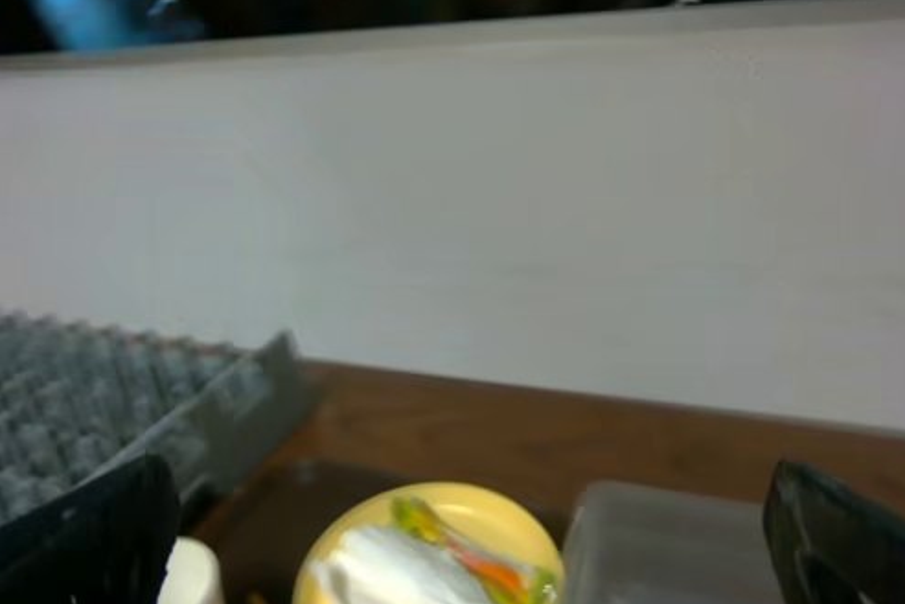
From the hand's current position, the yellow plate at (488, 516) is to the right.
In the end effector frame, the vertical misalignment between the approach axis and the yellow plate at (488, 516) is 29.2 cm down.
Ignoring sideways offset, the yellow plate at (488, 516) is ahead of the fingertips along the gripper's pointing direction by 28.8 cm.
